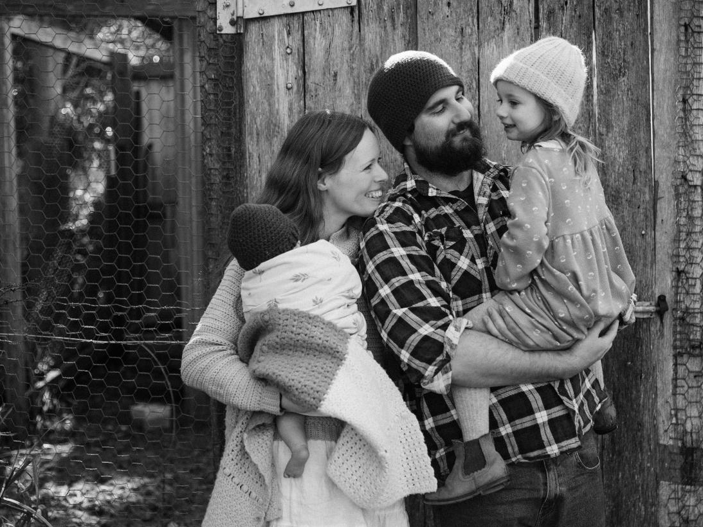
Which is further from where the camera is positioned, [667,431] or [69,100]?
[69,100]

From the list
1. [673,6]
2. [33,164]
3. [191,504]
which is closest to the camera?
[673,6]

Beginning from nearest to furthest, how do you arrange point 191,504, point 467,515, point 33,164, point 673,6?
1. point 467,515
2. point 673,6
3. point 191,504
4. point 33,164

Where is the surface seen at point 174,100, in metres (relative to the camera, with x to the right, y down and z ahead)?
(-0.87, -0.80, 3.83)

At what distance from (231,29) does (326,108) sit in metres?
0.39

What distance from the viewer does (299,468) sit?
174cm

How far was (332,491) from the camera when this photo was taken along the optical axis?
5.78 ft

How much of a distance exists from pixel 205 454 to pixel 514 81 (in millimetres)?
2585

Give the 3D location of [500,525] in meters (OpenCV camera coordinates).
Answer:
(0.34, 0.61, 1.83)

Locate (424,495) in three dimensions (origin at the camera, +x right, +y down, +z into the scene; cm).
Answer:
(17, 56, 188)

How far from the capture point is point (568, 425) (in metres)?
1.85

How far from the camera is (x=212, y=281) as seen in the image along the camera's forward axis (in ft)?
8.02

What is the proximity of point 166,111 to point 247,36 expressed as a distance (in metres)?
1.89

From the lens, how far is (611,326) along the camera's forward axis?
193cm

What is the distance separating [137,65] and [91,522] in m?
2.32

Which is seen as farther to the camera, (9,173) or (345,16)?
(9,173)

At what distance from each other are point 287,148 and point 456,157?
1.43ft

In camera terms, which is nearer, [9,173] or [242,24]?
[242,24]

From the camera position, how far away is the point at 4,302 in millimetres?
2418

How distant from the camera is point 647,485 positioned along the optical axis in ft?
8.04

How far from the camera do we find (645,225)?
95.3 inches

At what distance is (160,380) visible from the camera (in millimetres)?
4297

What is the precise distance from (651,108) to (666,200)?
28 cm
